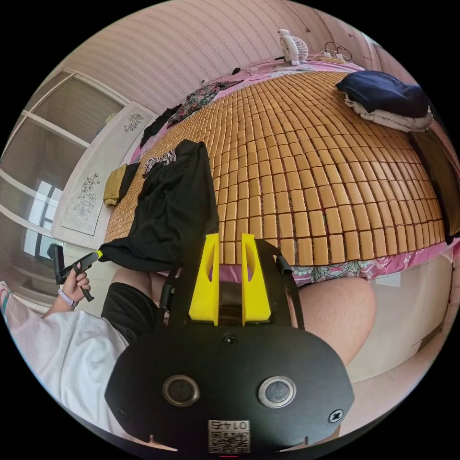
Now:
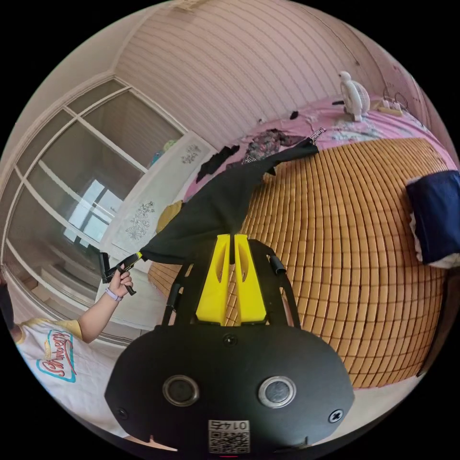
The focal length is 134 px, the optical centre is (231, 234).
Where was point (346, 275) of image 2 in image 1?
[288, 133]
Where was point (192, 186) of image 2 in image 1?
[137, 152]
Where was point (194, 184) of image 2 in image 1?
[138, 149]
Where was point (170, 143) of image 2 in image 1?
[112, 116]
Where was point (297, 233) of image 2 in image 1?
[234, 127]
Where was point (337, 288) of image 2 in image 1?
[282, 143]
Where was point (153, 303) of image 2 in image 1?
hidden
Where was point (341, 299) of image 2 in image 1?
[291, 149]
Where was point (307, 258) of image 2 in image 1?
[245, 136]
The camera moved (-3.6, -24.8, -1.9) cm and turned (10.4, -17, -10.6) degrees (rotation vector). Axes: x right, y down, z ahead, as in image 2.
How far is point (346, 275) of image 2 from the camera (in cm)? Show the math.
Match in image 1: (288, 133)
Lens distortion: too large to triangulate
Depth by eye ~ 23.7 cm
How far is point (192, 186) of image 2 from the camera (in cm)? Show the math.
Match in image 1: (137, 152)
Lens distortion: too large to triangulate
Depth by eye ~ 150.7 cm
